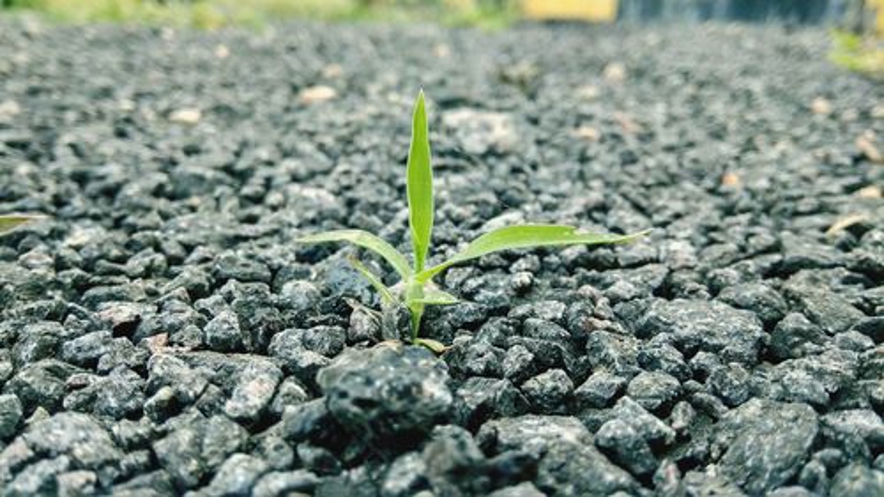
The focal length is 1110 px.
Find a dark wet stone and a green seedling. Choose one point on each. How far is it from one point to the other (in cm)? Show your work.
Dark wet stone: at (388, 393), depth ~ 18.0 cm
Green seedling: at (421, 234), depth ~ 21.5 cm
Difference in the image plane ~ 2.7 cm
Depth difference = 21.5 - 18.0 = 3.5 cm
Distance = sqrt(difference in the image plane**2 + depth difference**2) = sqrt(2.7**2 + 3.5**2) = 4.4 cm
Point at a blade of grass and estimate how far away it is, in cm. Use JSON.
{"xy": [525, 241], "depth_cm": 20.6}
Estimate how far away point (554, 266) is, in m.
0.25
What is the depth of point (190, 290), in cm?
23.6
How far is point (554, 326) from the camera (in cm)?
22.0
